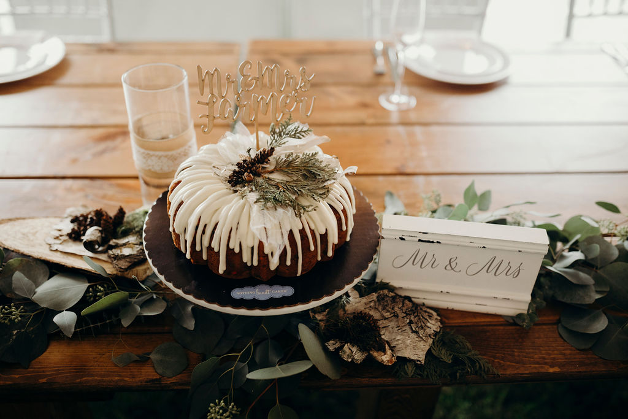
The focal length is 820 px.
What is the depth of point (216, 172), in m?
1.093
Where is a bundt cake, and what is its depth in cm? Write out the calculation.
Location: (262, 203)
Edges: (169, 216), (352, 191)
Size in pixels = sqrt((352 - 169)**2 + (216 - 191)**2) = 185 px
Actual size ~ 23.8 cm
Distance = focal length * actual size / size in pixels = 820 * 23.8 / 185 = 105.5 cm
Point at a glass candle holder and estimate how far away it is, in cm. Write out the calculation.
Location: (158, 124)
Edges: (157, 62), (158, 196)
Size in pixels = sqrt((158 - 157)**2 + (196 - 62)**2) = 134 px
Actual size ~ 20.3 cm
Distance = focal length * actual size / size in pixels = 820 * 20.3 / 134 = 124.2 cm
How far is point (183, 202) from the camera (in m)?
1.083
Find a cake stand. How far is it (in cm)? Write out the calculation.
Location: (254, 288)
Edges: (154, 271), (367, 267)
Size in pixels = sqrt((367 - 154)**2 + (271 - 267)**2) = 213 px
Actual size ~ 27.5 cm
Distance = focal length * actual size / size in pixels = 820 * 27.5 / 213 = 105.9 cm
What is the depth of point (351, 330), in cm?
107.5
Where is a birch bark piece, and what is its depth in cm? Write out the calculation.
Location: (400, 322)
Edges: (352, 298), (430, 342)
Size in pixels = sqrt((430 - 352)**2 + (342 - 298)**2) = 90 px
Actual size ~ 11.9 cm
Distance = focal length * actual size / size in pixels = 820 * 11.9 / 90 = 108.4 cm
